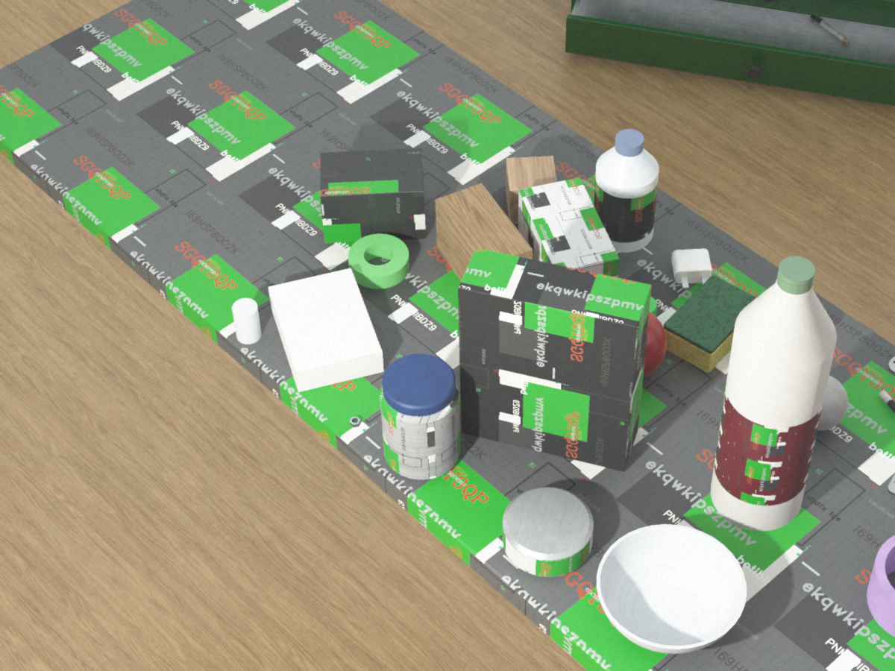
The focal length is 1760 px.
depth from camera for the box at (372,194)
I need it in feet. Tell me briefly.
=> 6.2 ft or so.
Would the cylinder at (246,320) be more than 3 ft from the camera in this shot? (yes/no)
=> yes
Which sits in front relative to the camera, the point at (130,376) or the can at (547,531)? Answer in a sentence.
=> The can at (547,531) is closer to the camera.
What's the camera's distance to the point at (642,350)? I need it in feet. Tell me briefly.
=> Looks like 5.4 ft.
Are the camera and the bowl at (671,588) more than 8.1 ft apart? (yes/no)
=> no
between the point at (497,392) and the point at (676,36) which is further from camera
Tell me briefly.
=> The point at (676,36), I'd say.
